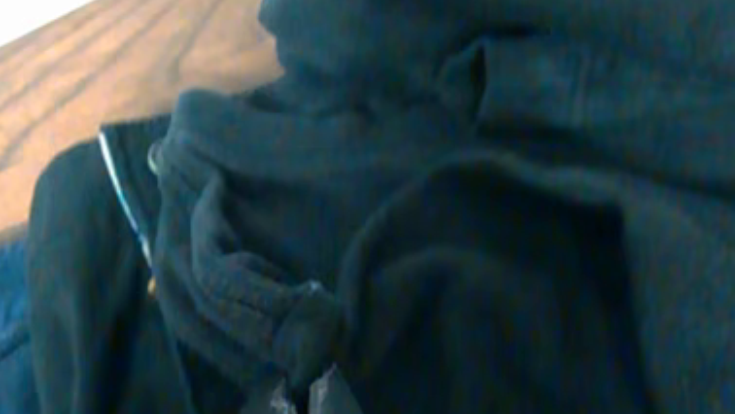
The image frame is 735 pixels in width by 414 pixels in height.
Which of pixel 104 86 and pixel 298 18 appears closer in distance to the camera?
pixel 298 18

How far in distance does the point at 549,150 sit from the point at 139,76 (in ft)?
0.543

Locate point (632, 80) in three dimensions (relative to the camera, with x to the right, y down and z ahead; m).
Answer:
(0.054, -0.026, 0.135)

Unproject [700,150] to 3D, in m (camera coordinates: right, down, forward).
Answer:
(0.065, -0.011, 0.131)

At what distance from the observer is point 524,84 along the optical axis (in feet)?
0.461

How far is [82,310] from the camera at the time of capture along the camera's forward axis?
0.129 m

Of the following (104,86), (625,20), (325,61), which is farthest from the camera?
(104,86)

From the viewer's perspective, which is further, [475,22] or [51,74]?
[51,74]

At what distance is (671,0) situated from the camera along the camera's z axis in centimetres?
12.7

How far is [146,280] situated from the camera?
0.439ft

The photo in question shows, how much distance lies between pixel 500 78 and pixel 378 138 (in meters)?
0.030

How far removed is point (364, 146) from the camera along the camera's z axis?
0.471 feet

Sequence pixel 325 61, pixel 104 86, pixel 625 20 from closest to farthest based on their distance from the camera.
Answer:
1. pixel 625 20
2. pixel 325 61
3. pixel 104 86

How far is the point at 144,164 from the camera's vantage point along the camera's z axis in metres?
0.148

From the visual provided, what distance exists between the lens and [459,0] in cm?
14.1

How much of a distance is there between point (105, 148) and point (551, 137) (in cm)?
10.5

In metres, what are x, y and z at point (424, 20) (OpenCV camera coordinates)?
(0.013, -0.043, 0.145)

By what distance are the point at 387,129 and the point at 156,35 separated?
142mm

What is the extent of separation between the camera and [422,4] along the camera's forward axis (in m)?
0.143

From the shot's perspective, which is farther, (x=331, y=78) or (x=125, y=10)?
(x=125, y=10)

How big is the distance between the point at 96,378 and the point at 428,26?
0.345 ft

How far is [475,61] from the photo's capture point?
0.145 metres

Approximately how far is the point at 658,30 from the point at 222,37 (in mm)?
164
